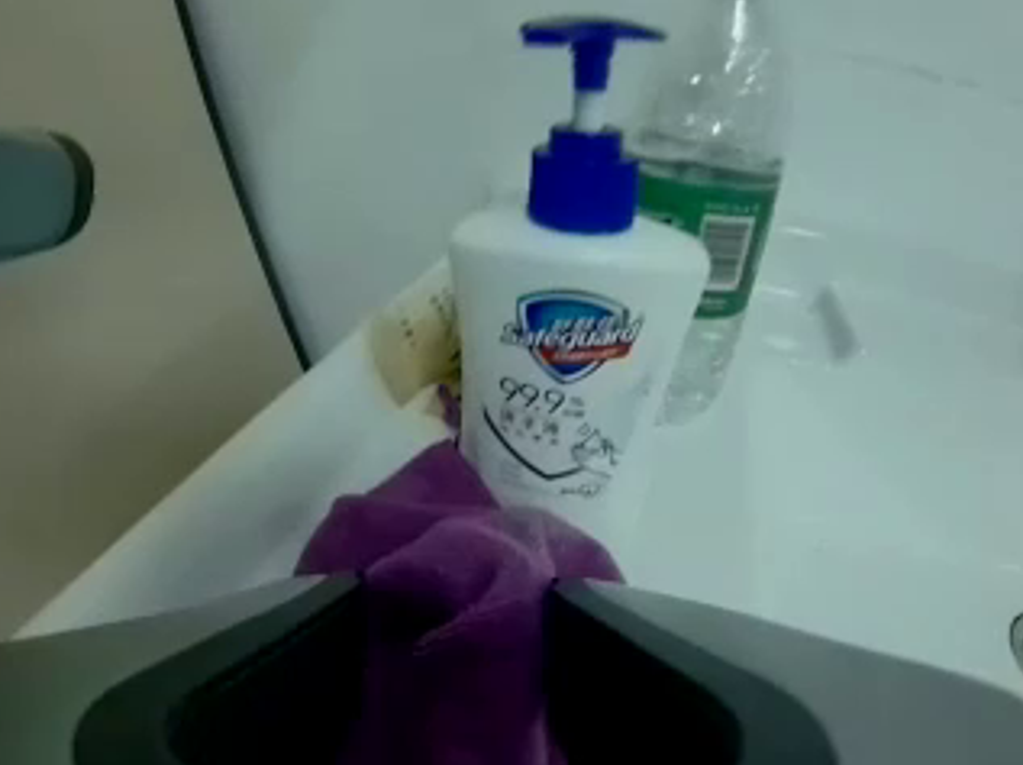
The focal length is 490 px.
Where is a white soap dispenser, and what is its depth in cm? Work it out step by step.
Location: (576, 292)
Edges: (458, 229), (694, 306)
Size in pixels = √((694 - 458)² + (306 - 229)²) = 248 px
True size ≈ 7.3 cm
Distance from the camera = focal length · true size / size in pixels = 490 · 7.3 / 248 = 14.4 cm
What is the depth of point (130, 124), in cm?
41.3
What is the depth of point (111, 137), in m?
0.399
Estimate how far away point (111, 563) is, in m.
0.150
